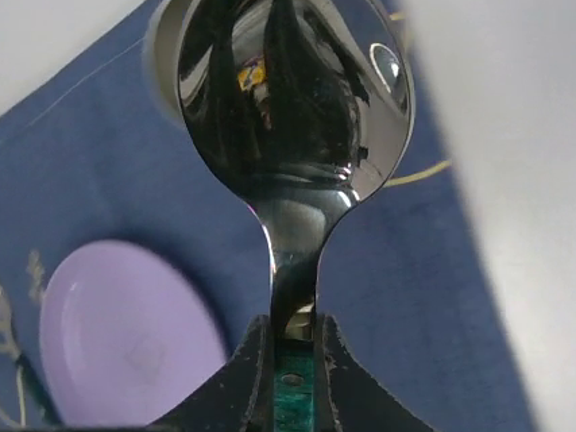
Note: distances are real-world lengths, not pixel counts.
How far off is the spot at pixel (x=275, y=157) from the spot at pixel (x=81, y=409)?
16.6 inches.
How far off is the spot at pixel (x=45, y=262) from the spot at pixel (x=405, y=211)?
13.2 inches.
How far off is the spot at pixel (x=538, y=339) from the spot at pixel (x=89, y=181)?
14.0 inches.
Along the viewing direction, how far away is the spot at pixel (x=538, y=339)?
11.6 inches.
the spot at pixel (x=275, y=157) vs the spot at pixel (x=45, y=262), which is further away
The spot at pixel (x=45, y=262).
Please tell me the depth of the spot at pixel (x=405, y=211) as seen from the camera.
12.6 inches.
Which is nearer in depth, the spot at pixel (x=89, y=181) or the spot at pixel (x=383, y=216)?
The spot at pixel (x=383, y=216).
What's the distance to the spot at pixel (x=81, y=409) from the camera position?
18.4 inches.
